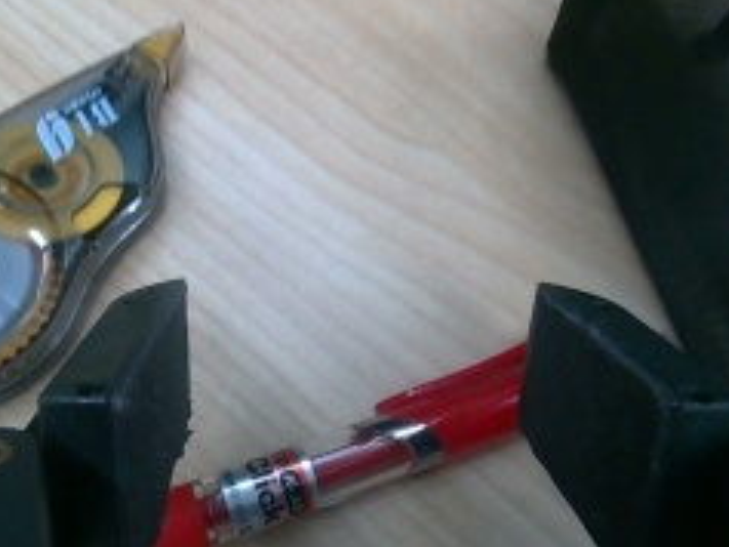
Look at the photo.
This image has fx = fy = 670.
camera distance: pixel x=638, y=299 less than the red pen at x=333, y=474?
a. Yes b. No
b
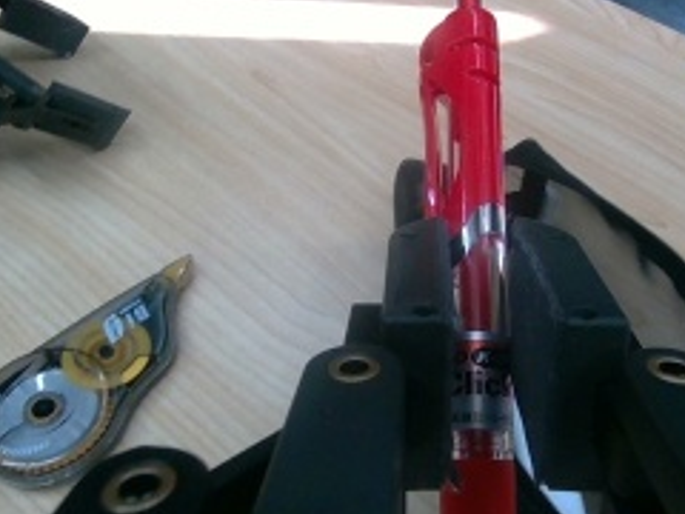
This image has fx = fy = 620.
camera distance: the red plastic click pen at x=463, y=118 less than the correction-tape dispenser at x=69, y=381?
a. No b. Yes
b
